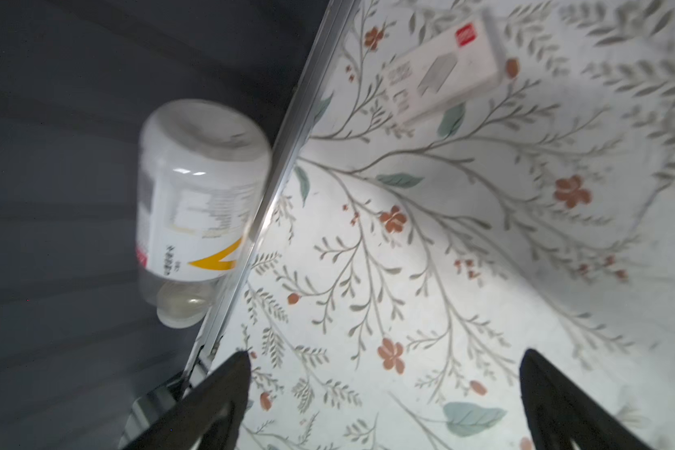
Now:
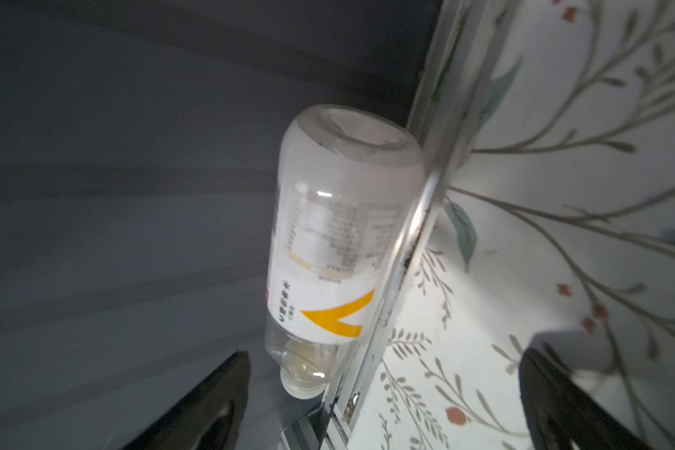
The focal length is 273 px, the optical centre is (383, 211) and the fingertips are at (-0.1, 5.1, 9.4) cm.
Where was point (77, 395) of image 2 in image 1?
out of view
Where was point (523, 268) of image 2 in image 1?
[329, 199]
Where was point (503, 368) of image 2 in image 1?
[319, 258]
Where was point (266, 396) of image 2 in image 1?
[113, 357]
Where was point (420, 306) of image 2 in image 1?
[276, 234]
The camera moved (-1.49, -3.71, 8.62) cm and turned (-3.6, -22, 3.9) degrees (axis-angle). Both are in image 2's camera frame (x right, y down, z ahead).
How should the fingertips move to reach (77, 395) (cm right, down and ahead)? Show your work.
Same point in image 1: out of view, so can't triangulate
Estimated depth: about 13.6 cm
Right of the camera: about -15.3 cm
Down from the camera: about 8.6 cm
From the fingertips = (right, down, depth) - fingertips = (-15.3, 8.6, 13.6) - (-0.1, 5.1, 9.4) = (-15.2, 3.5, 4.2) cm
Between the fingers? no
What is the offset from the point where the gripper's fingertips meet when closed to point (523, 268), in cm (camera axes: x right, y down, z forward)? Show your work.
Same point in image 1: (329, 199)
Lens distortion: small
Corrected for the turn = (329, 199) rotated by (3.6, 22, -3.9) degrees = (434, 182)
Shift in x = 434 - 523 = -89 px
Pixels from centre = 434 - 383 = 51 px
Depth = (focal length * move right - pixels from centre * move ahead) / shift = (273 * (-1.49) - 51 * 8.62) / (-89) = (-406.77 - 439.62) / (-89) = -846.39 / (-89) = 9.5 cm
Right of the camera = (x - centre x) * depth / focal length = (523 - 383) * 9.5 / 273 = 4.9 cm
Down from the camera = (y - centre y) * depth / focal length = (268 - 211) * 9.5 / 273 = 2.0 cm
From the fingertips = (right, down, depth) - fingertips = (4.9, 2.0, 9.5) - (-0.1, 5.1, 9.4) = (5.0, -3.1, 0.1) cm
Between the fingers? no
